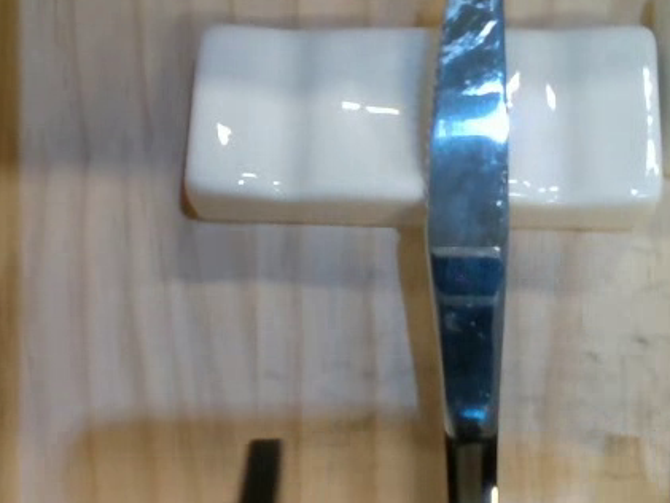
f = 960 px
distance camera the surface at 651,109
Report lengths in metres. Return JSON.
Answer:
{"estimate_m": 0.211}
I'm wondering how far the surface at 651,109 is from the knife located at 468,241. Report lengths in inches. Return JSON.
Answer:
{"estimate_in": 1.9}
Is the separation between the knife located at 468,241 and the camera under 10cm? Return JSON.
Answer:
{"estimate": false}
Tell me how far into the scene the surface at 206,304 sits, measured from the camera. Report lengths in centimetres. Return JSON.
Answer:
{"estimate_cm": 22.4}
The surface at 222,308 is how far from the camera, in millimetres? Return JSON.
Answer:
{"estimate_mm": 223}
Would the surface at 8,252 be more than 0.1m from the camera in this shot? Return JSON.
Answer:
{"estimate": true}
